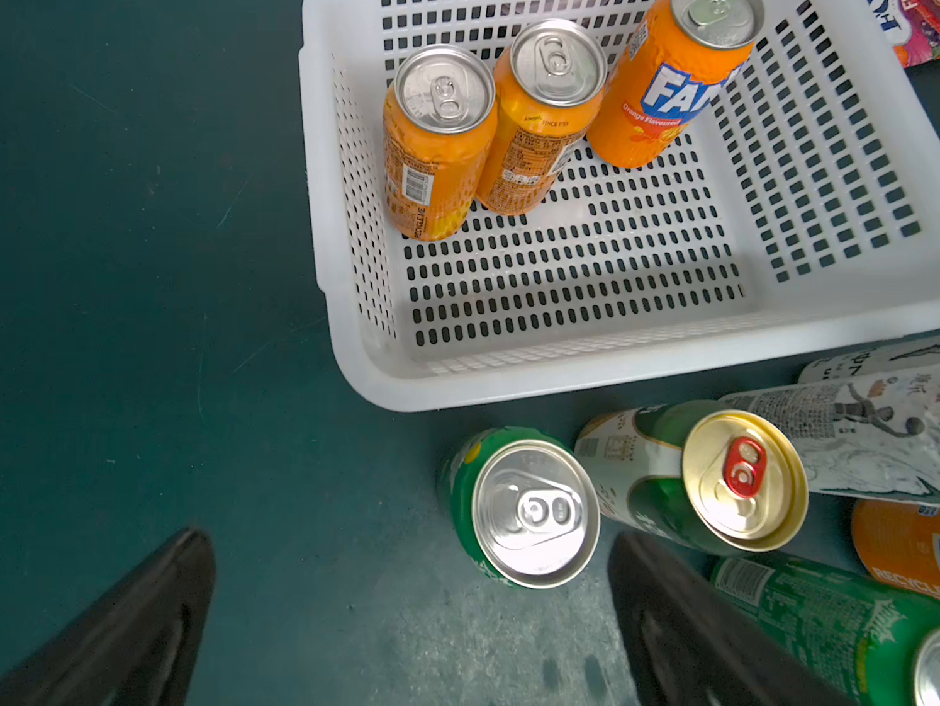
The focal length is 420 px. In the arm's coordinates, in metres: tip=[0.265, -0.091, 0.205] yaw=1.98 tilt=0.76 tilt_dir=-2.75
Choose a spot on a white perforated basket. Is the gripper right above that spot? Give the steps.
White perforated basket: pixel (663, 365)
Spot straight below the gripper: (406, 486)
Error right in the picture ≈ 0.123 m
Error up in the picture ≈ 0.058 m
Picture right, in the arm's axes = (cos(yaw), sin(yaw)) = (cos(1.98), sin(1.98)) = (-0.398, 0.917)
Picture up, in the arm's axes = (-sin(yaw), cos(yaw)) = (-0.917, -0.398)
Move = error right × picture right + error up × picture up = 0.123 × (-0.398, 0.917) + 0.058 × (-0.917, -0.398) = (-0.102, 0.090) m
New position = tip + move = (0.265, -0.091) + (-0.102, 0.090) = (0.163, -0.001) m
Length of the move = √((-0.102)² + 0.090²) = 0.136 m
Lined up (within 0.02 m)? 0.136 ≥ 0.02, so no
